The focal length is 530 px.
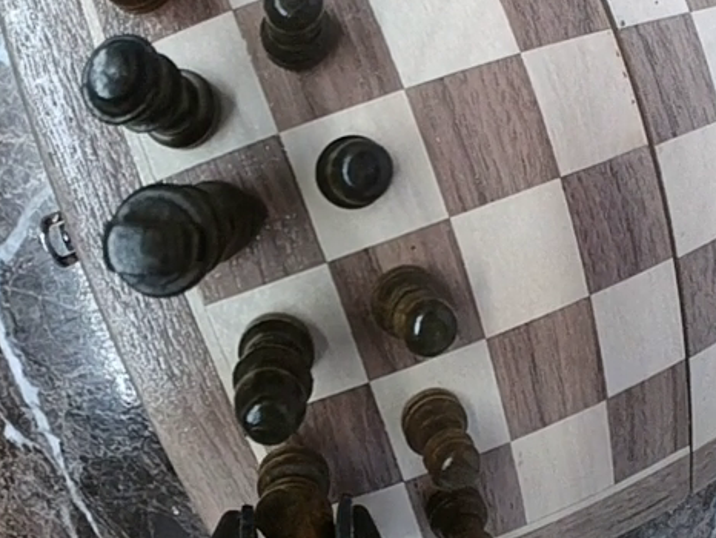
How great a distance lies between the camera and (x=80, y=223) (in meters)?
0.11

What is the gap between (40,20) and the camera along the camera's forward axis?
0.331 feet

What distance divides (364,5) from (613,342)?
0.340 feet

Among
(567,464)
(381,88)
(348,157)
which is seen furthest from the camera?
(567,464)

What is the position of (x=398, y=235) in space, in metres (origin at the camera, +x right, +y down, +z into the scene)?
(0.009, -0.007, 0.118)

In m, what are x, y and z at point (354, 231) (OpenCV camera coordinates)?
(-0.001, -0.008, 0.117)

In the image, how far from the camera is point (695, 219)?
12.5 centimetres

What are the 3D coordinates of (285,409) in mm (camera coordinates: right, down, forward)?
(-11, 22, 82)

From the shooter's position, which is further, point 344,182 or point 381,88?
point 381,88

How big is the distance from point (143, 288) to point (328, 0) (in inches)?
3.10

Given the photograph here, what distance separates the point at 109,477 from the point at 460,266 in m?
0.13

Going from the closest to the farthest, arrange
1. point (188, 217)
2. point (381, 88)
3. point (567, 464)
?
point (188, 217), point (381, 88), point (567, 464)

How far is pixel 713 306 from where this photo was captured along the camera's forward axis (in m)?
0.13

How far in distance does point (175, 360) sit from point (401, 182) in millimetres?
67

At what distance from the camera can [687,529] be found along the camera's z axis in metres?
0.18

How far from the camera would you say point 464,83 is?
0.11 meters

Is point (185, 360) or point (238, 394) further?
point (185, 360)

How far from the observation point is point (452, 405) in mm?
119

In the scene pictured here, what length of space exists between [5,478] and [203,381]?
100 millimetres

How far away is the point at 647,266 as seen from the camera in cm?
12.6

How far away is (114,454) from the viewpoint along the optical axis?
0.481 feet

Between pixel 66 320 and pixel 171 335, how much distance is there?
46 millimetres

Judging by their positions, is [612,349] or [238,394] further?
[612,349]
